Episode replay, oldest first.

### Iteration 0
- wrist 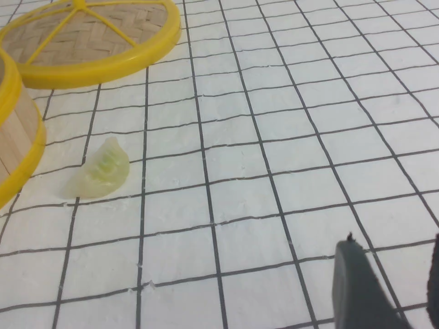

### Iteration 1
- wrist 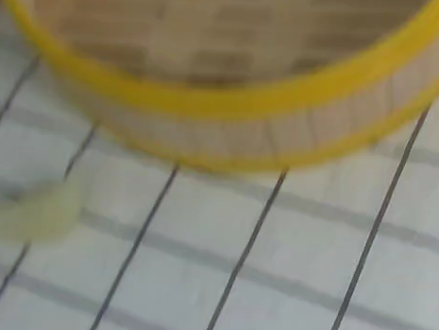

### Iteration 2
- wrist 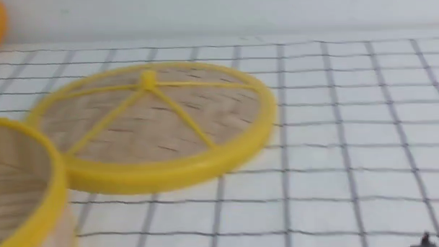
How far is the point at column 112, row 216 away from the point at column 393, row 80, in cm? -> 29.2 cm.
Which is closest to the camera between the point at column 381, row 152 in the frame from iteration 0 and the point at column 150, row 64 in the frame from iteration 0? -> The point at column 381, row 152 in the frame from iteration 0.
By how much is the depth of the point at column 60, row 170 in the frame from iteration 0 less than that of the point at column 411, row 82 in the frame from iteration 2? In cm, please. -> 24.8 cm.
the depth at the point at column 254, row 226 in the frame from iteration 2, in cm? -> 41.5 cm.
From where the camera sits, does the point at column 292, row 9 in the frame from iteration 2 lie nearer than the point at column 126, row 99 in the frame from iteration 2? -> Nope.
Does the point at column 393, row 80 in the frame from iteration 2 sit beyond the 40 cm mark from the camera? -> Yep.
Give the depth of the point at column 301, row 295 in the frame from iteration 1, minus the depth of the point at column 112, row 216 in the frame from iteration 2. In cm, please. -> -7.8 cm.
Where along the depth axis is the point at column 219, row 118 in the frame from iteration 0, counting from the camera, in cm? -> 36.7 cm.
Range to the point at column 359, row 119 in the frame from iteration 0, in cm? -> 34.5 cm.
